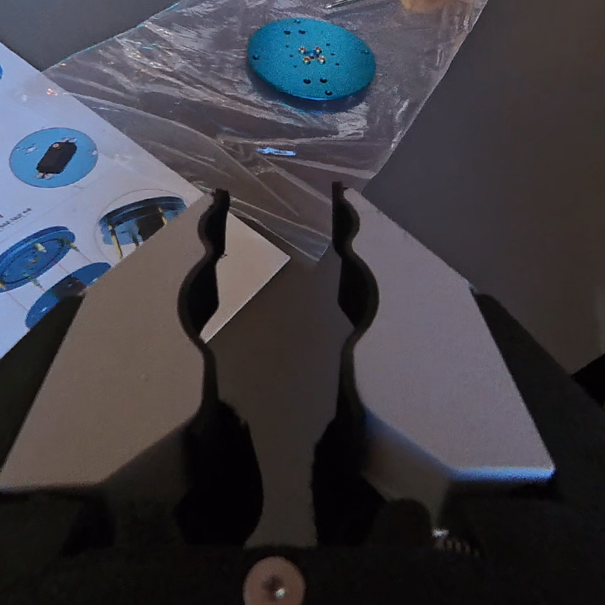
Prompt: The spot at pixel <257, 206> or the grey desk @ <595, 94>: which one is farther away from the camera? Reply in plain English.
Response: Of the two, the spot at pixel <257, 206> and the grey desk @ <595, 94>, the farther is the grey desk @ <595, 94>.

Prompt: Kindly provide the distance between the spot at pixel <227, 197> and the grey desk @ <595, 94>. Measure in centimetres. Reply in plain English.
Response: The real-world distance between the spot at pixel <227, 197> and the grey desk @ <595, 94> is approximately 30.6 cm.

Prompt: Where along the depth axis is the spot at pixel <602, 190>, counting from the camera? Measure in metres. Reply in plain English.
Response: Along the camera's viewing axis, the spot at pixel <602, 190> is 0.283 m out.

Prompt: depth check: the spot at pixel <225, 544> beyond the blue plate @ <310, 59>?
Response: no

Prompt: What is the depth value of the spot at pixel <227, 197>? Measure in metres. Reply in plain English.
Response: The spot at pixel <227, 197> lies at roughly 0.140 m from the camera.

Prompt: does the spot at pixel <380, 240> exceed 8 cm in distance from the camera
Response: yes

